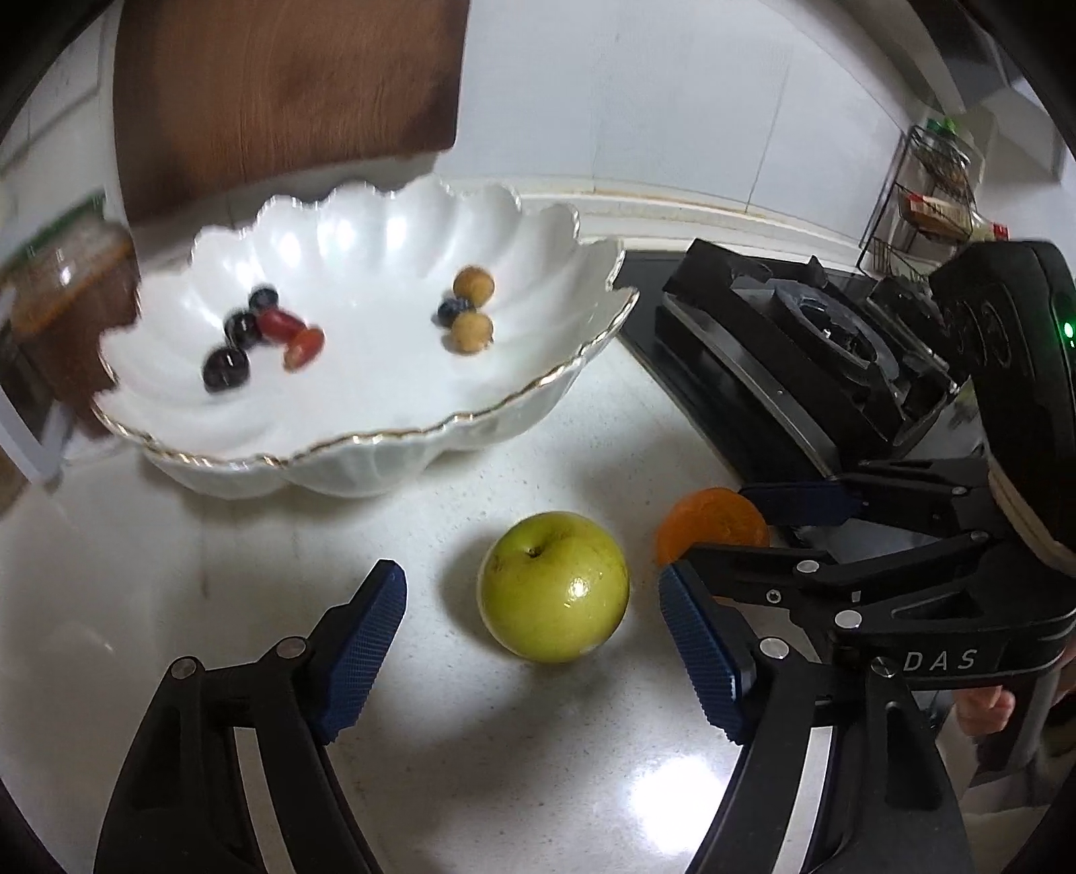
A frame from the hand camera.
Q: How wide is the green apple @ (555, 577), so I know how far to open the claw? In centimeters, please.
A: Somewhere near 5 centimeters.
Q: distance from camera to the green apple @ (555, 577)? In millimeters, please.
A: Roughly 109 millimeters from the viewpoint.
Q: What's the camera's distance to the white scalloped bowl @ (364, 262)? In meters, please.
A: About 0.27 meters.
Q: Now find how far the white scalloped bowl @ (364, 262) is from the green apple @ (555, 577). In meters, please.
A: Close to 0.27 meters.
